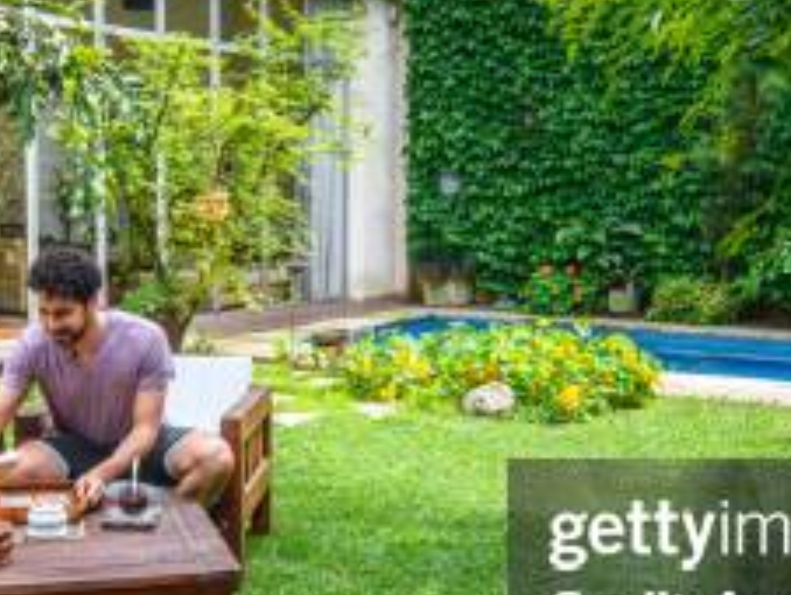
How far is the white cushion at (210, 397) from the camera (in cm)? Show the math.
Endpoints: (168, 390), (250, 390)
Actual size ≈ 32.9 cm
Size in pixels = 250 − 168 = 82 px
Focal length ≈ 1320 px
Distance from the camera = focal length × actual size / size in pixels = 1320 × 32.9 / 82 = 529.6 cm
